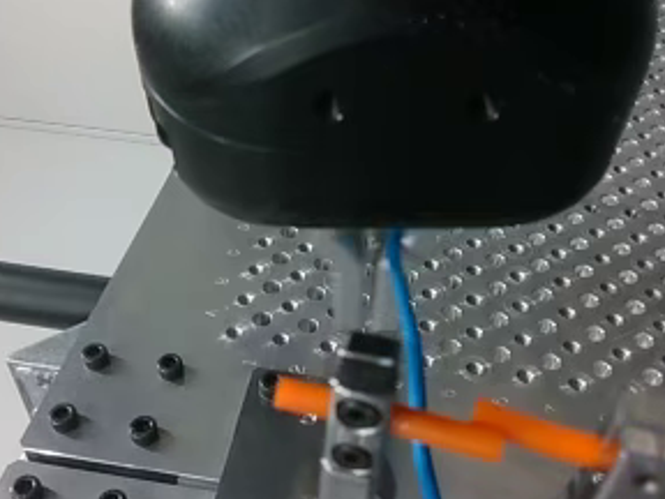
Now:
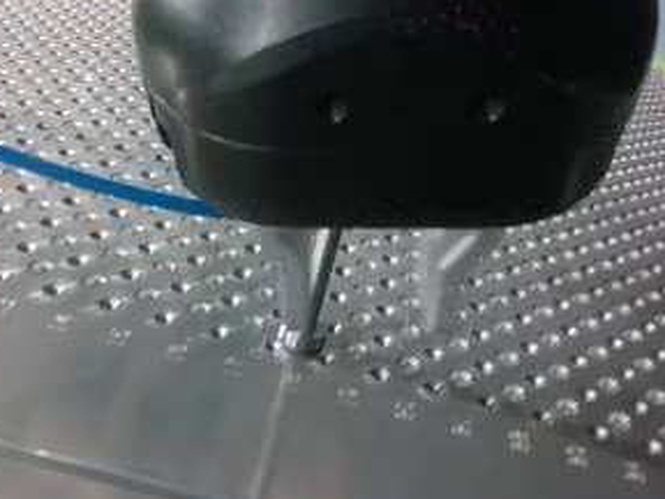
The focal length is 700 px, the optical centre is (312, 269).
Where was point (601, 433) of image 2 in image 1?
out of view
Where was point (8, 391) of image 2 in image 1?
out of view
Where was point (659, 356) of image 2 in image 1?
out of view
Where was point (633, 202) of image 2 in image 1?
out of view
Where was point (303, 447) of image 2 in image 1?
out of view
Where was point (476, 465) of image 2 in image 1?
out of view
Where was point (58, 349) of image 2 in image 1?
out of view
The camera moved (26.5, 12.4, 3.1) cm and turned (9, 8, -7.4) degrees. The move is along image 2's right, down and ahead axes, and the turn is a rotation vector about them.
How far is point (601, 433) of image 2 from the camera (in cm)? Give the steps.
Match in image 1: out of view, so can't triangulate
Estimated depth ~ 25.2 cm
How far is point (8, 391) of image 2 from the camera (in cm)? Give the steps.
Match in image 1: out of view, so can't triangulate
Estimated depth ~ 20.8 cm
